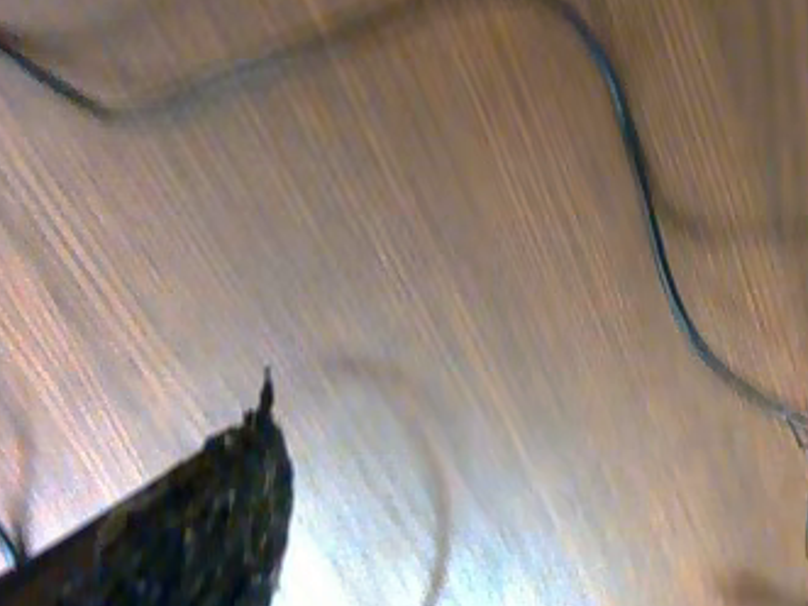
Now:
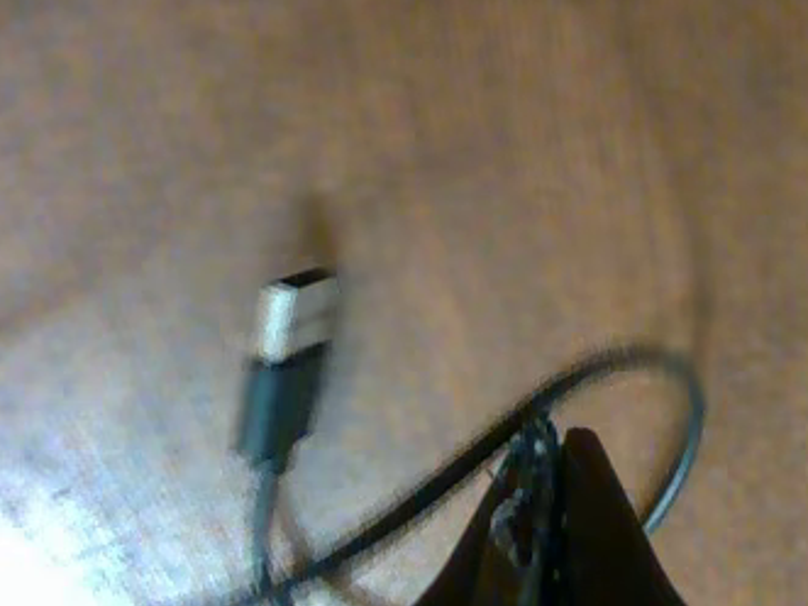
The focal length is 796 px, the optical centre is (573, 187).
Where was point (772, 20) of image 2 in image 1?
[604, 95]
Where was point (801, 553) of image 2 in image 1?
[731, 442]
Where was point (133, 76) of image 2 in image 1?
[247, 195]
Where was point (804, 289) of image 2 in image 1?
[676, 258]
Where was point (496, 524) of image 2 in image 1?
on the gripper
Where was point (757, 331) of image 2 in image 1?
[650, 289]
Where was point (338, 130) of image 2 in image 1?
[357, 205]
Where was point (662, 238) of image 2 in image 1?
[567, 238]
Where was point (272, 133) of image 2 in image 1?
[322, 212]
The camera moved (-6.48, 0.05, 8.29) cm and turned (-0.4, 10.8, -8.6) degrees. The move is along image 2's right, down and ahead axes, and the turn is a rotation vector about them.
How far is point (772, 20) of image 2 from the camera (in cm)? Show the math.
In image 1: (604, 95)
Lens distortion: small
With the camera's turn undone = (604, 95) rotated by (0.4, -10.8, 8.6) degrees = (468, 83)
Parallax in x = 468 - 772 = -304 px
Pixels from centre = 468 - 573 = -105 px
Depth = (focal length * move right - pixels from centre * move ahead) / parallax = (796 * (-6.48) - (-105) * 8.29) / (-304) = (-5158.08 - (-870.45)) / (-304) = -4287.63 / (-304) = 14.1 cm
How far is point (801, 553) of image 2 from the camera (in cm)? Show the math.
In image 1: (731, 442)
Lens distortion: small
With the camera's turn undone = (731, 442) rotated by (0.4, -10.8, 8.6) degrees = (541, 441)
Parallax in x = 541 - 801 = -260 px
Pixels from centre = 541 - 573 = -32 px
Depth = (focal length * move right - pixels from centre * move ahead) / parallax = (796 * (-6.48) - (-32) * 8.29) / (-260) = (-5158.08 - (-265.28)) / (-260) = -4892.8 / (-260) = 18.8 cm
